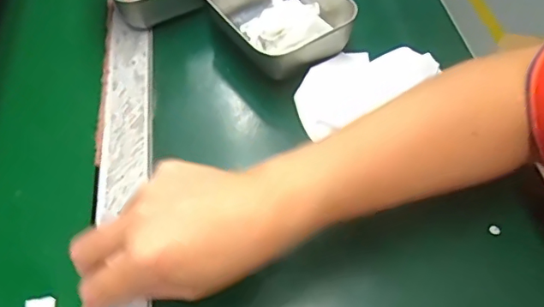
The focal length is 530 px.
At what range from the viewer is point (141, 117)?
18.08 inches

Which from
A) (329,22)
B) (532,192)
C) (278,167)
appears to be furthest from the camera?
(329,22)

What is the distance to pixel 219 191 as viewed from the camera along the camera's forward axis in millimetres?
319

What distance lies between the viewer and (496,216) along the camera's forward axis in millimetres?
385

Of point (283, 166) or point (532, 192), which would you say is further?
point (532, 192)

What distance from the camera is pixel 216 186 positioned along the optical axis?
0.32 metres

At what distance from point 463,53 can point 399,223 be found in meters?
0.19

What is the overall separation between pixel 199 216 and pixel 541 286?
0.23 meters

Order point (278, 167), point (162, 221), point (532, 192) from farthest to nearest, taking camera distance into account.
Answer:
point (532, 192)
point (278, 167)
point (162, 221)

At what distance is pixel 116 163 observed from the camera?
1.421 ft

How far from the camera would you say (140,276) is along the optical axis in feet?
0.97

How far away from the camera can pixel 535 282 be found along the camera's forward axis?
0.35 m

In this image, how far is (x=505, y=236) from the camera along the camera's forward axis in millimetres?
376

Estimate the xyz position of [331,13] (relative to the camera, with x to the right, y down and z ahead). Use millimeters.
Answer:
(56, -133, 501)

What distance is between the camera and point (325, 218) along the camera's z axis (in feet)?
1.05

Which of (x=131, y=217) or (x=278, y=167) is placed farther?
(x=278, y=167)

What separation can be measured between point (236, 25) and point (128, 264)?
301mm

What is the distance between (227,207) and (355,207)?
0.08 meters

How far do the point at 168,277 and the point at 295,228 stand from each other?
77mm

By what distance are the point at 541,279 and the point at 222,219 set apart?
0.708 feet

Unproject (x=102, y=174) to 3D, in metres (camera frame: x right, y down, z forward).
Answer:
(-0.136, 0.017, 0.426)

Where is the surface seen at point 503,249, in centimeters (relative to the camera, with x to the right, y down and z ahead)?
(16.0, 6.6, 37.1)
